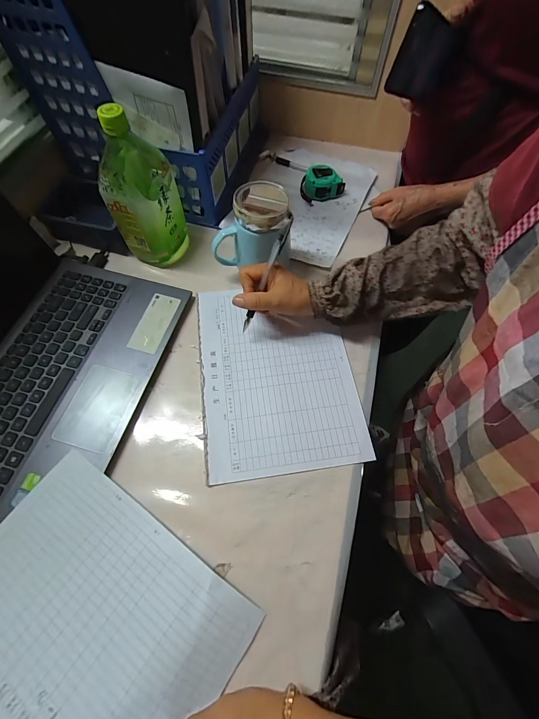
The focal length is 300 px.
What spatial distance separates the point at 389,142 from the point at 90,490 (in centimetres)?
84.2

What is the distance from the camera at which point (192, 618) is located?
11.76 inches

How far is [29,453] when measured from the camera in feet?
1.198

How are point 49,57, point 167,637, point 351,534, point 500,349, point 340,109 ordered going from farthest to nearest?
point 340,109 → point 49,57 → point 351,534 → point 167,637 → point 500,349

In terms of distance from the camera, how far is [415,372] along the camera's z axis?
3.562 feet

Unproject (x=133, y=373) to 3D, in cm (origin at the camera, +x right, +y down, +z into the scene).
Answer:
(-18.6, 1.9, 41.6)

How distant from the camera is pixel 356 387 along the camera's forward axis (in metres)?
0.423

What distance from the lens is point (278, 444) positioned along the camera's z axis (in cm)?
38.5

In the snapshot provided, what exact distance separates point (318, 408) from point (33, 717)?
39.1cm

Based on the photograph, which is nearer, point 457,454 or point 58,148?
point 457,454

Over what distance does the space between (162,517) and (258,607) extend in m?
0.138

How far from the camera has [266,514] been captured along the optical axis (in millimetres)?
355

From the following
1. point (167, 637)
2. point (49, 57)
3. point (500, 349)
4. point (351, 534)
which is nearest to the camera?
point (500, 349)

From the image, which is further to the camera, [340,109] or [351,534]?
[340,109]

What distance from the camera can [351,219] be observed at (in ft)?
1.855

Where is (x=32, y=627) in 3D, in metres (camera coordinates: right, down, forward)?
(-0.229, 0.259, 0.294)

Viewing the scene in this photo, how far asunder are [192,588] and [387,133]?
2.796 ft

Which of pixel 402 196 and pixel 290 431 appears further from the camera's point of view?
pixel 402 196

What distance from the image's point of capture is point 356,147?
655 mm

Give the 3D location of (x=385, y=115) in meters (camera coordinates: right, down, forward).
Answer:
(0.232, -0.486, 0.605)

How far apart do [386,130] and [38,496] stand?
0.864m

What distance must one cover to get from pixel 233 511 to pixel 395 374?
913 mm

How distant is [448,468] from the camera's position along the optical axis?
1.067ft
